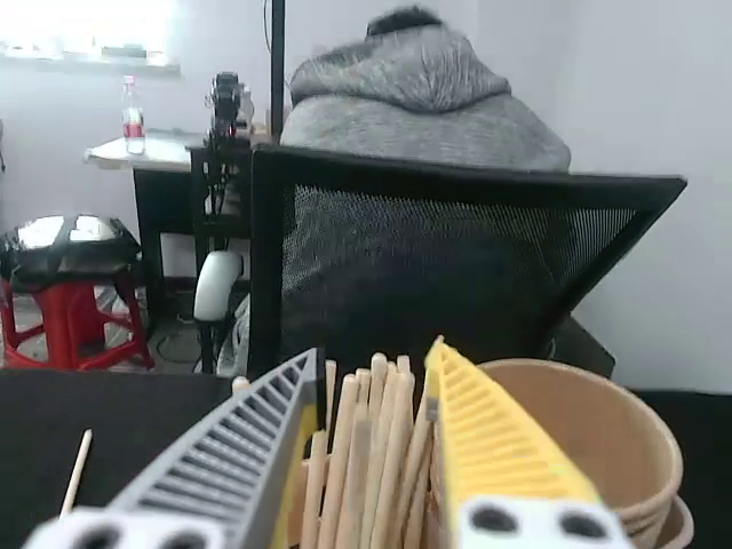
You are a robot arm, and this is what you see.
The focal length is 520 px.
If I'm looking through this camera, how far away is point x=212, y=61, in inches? About 73.8 in.
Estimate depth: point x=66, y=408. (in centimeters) About 43.6 cm.
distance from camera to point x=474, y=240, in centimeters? About 56.7 cm.
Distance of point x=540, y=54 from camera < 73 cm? No.
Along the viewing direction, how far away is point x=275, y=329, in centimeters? About 61.5 cm.
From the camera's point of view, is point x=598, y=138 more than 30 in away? Yes.
